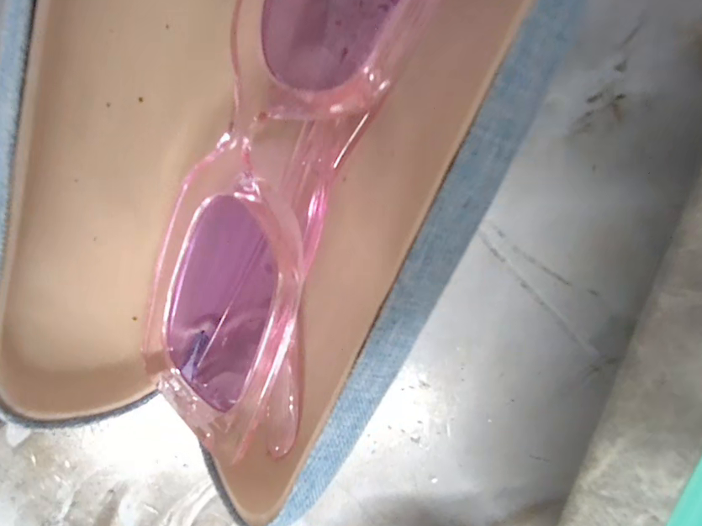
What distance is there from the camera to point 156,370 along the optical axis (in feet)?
0.497

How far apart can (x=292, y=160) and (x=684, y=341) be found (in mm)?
80

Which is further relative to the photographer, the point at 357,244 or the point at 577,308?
the point at 577,308

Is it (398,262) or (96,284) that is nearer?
(398,262)

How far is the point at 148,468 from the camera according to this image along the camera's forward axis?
0.183 m

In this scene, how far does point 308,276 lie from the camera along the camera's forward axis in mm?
119

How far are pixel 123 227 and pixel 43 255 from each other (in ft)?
0.069

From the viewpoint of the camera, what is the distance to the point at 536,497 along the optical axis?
181mm

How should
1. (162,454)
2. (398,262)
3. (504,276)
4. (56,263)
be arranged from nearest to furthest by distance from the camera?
(398,262)
(56,263)
(504,276)
(162,454)

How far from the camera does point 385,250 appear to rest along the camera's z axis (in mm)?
106

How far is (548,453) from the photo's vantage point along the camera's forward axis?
6.94 inches

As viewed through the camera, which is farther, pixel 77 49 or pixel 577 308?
pixel 577 308

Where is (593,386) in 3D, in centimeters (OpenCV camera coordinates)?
(7.0, 3.4, 16.9)

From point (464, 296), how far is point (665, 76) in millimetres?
67

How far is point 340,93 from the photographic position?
0.113 m

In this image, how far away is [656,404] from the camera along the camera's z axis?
10.7 centimetres

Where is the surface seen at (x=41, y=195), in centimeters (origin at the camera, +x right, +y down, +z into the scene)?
(-6.4, -1.3, 11.5)

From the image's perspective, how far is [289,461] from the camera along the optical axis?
0.121 metres

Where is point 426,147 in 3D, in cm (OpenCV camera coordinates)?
(1.3, -1.8, 10.1)

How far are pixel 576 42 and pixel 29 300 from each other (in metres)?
0.138

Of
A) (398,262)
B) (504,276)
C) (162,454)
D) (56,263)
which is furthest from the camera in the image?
(162,454)

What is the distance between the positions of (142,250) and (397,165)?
7.5cm

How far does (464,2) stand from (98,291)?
101mm
